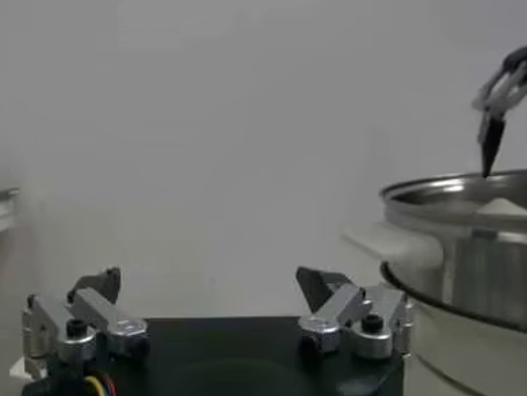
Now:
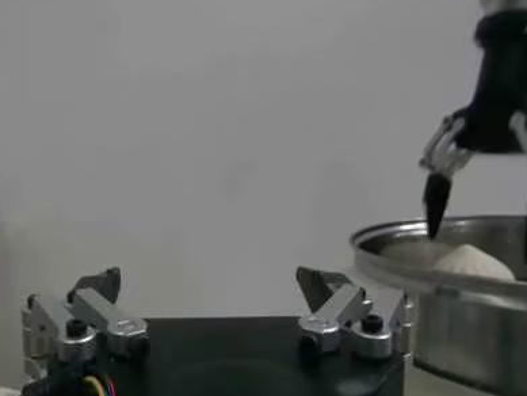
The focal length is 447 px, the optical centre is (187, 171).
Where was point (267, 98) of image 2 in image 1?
[285, 61]
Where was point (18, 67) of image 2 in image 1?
[32, 39]
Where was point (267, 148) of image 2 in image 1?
[287, 113]
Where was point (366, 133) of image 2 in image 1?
[388, 94]
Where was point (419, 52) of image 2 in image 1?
[442, 7]
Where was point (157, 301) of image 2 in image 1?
[179, 270]
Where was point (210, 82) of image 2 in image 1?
[227, 46]
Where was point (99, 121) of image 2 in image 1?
[115, 91]
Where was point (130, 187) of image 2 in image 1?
[149, 157]
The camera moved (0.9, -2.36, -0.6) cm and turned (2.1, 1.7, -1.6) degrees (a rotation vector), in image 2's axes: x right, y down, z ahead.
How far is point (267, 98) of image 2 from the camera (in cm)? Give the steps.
Same point in image 1: (285, 61)
Lens distortion: small
With the camera's turn undone = (285, 61) rotated by (-2.1, -1.7, 1.6) degrees = (273, 81)
Disparity in y = 81 - 98 = -17 px
Pixels from centre = 81 - 171 = -90 px
Depth = (focal length * move down - pixels from centre * move ahead) / disparity = (447 * (-2.36) - (-90) * (-0.6)) / (-17) = (-1054.92 - 54) / (-17) = -1108.92 / (-17) = 65.2 cm
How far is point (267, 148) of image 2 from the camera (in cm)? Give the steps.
Same point in image 1: (287, 113)
Lens distortion: small
With the camera's turn undone = (287, 113) rotated by (-2.1, -1.7, 1.6) degrees = (274, 132)
Disparity in y = 132 - 148 = -16 px
Pixels from centre = 132 - 171 = -39 px
Depth = (focal length * move down - pixels from centre * move ahead) / disparity = (447 * (-2.36) - (-39) * (-0.6)) / (-16) = (-1054.92 - 23.4) / (-16) = -1078.32 / (-16) = 67.4 cm
